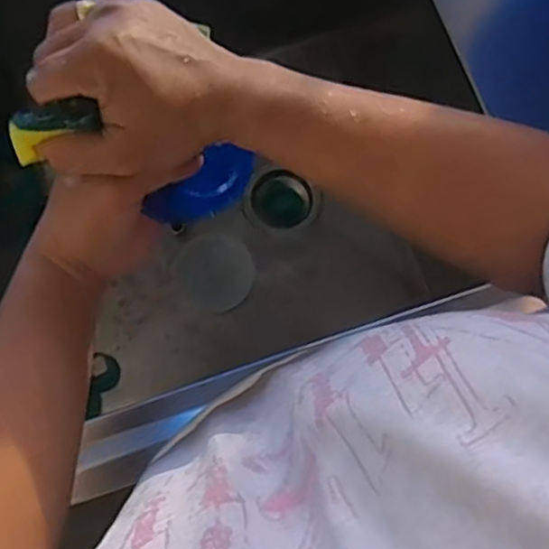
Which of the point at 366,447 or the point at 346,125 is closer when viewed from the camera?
the point at 366,447

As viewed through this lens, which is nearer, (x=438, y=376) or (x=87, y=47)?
(x=438, y=376)

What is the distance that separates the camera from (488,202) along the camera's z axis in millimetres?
331

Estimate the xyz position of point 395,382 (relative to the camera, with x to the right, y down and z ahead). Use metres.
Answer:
(0.043, 0.038, 0.243)

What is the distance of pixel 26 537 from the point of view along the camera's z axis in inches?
12.48

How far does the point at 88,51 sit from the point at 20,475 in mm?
209

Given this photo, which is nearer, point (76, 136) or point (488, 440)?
point (488, 440)

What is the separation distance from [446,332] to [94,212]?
20.0 cm

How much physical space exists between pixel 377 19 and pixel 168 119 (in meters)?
0.501

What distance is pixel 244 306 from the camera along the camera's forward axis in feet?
2.941

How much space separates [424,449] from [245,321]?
685 millimetres

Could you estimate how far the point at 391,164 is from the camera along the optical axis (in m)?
0.340

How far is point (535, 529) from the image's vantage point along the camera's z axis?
18.3 centimetres

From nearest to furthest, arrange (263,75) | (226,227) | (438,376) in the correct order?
(438,376) < (263,75) < (226,227)

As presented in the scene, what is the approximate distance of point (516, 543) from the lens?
188 millimetres

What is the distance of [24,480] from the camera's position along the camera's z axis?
32.6 cm

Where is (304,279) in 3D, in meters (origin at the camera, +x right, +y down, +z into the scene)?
(0.040, 0.005, 0.881)

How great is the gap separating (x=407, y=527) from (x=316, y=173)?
0.640 ft

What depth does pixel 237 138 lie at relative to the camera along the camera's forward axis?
0.354m

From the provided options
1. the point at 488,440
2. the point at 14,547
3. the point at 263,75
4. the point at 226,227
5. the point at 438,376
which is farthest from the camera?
the point at 226,227

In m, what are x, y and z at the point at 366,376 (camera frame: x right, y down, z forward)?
(0.035, 0.039, 0.259)

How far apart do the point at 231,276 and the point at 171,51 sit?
0.582 meters

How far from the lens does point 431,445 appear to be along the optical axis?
0.704ft
